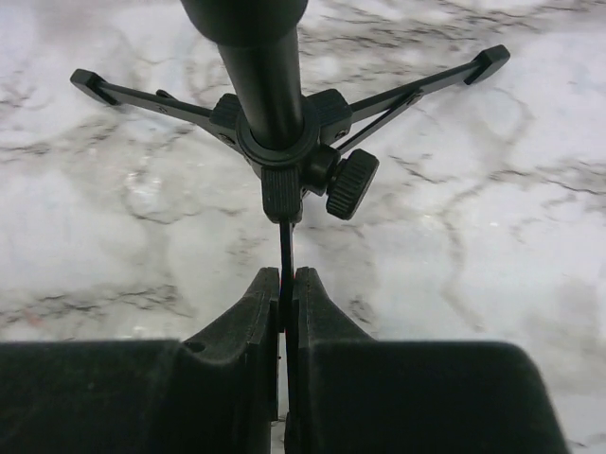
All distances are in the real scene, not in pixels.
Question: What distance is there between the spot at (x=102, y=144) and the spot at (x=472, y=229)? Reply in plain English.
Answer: roughly 18.1 centimeters

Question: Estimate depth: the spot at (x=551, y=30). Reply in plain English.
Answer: The depth is 17.7 centimeters.

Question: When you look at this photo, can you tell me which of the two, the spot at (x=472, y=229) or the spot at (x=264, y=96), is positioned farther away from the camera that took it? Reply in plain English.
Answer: The spot at (x=472, y=229).

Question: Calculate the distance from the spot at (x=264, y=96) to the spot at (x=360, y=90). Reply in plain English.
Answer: Approximately 10.6 centimeters.

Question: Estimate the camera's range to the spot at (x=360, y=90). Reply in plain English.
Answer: Its depth is about 17.8 centimeters.

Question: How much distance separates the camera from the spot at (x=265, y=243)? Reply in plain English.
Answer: It's 17.3 centimeters away.

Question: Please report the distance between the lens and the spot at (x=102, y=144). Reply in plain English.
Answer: About 17.9 centimeters from the camera.

